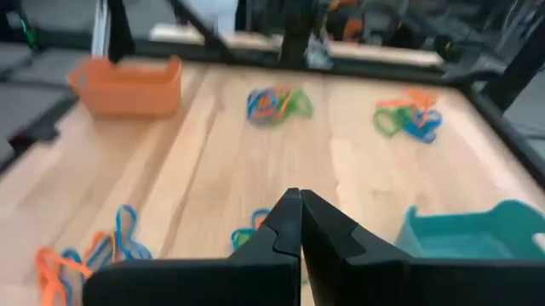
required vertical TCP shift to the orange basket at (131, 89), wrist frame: Up 0.005 m
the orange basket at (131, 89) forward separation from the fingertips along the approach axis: 0.305 m
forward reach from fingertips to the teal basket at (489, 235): 0.169 m
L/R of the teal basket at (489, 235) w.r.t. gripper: Right
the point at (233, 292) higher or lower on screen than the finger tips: Lower
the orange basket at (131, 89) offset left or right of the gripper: Left 0.215 m
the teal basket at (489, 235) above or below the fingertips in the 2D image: Below
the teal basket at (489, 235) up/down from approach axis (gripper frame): Down 0.143 m
